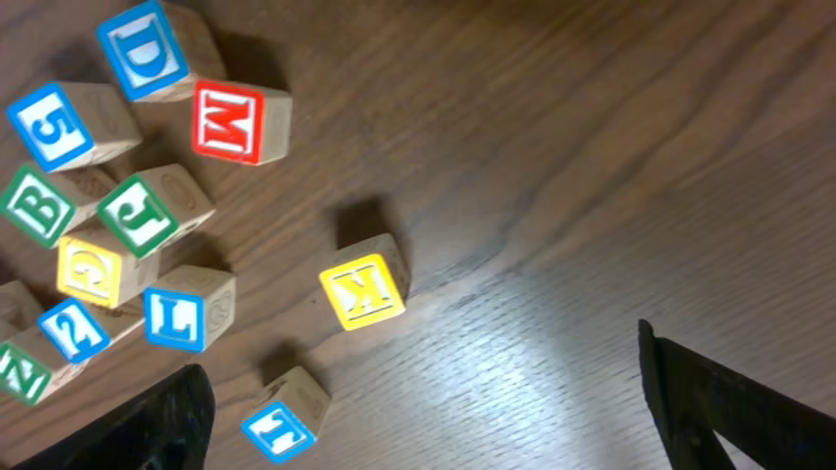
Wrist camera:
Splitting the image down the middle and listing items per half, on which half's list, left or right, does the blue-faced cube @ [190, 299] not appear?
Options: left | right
right
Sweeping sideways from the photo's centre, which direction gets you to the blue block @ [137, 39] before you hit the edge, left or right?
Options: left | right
left
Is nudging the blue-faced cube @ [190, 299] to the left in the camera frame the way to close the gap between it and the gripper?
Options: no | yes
no
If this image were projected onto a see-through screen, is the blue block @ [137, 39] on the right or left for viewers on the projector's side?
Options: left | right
left
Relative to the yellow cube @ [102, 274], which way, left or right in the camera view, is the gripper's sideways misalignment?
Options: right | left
right
